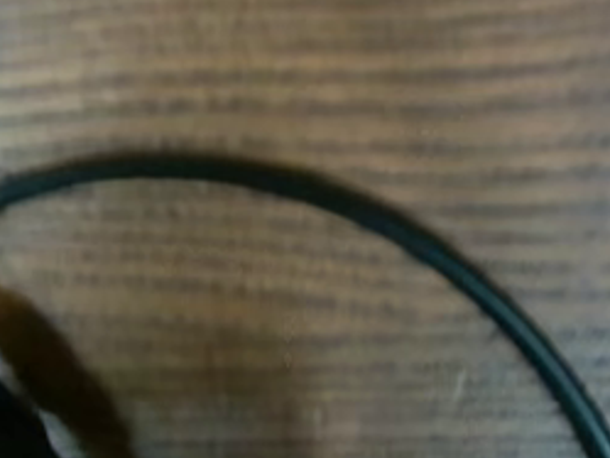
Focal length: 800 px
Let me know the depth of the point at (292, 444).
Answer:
10.8cm
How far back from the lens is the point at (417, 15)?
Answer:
9.7cm
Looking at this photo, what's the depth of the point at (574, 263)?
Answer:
10.4cm
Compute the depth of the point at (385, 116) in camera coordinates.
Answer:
9.9cm
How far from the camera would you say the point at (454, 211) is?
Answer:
10.2cm
